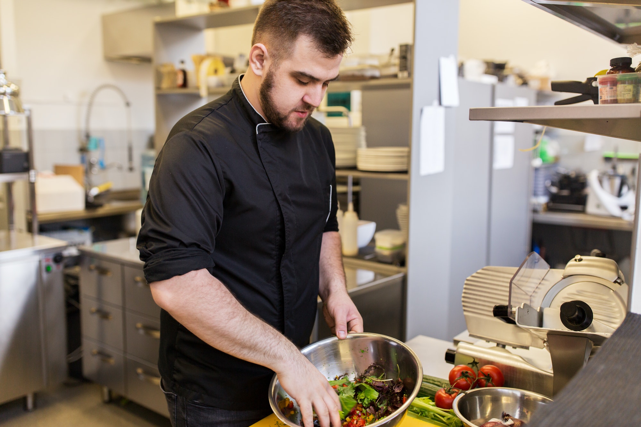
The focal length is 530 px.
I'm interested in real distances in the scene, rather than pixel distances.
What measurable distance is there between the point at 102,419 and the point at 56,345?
0.49m

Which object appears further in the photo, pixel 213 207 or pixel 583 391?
pixel 213 207

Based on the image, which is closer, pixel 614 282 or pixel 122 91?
pixel 614 282

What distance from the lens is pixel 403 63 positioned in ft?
7.71

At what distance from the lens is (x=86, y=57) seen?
469 cm

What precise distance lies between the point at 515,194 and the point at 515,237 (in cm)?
34

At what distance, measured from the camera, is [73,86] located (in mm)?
4590

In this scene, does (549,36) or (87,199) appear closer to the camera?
(87,199)

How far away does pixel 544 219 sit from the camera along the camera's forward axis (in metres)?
4.36

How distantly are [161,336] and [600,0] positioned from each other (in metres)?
1.31

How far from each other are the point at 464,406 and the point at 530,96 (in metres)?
3.64

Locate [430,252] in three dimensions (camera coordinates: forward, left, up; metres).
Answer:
(2.60, -0.54, -0.19)

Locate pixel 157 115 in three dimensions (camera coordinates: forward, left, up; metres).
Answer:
(3.33, 1.01, 0.61)

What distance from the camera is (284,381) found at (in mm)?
1122

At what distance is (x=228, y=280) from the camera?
1.33 m

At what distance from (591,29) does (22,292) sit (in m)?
2.83

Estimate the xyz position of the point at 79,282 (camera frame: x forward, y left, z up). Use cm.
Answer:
(357, 161, -46)

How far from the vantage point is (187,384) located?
1403 millimetres

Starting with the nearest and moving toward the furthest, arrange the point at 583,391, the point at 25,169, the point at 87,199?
the point at 583,391
the point at 25,169
the point at 87,199

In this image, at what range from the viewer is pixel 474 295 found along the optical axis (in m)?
1.54

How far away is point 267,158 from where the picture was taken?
1351 mm

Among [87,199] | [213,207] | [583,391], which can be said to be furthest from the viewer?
[87,199]

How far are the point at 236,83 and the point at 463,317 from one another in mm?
2612
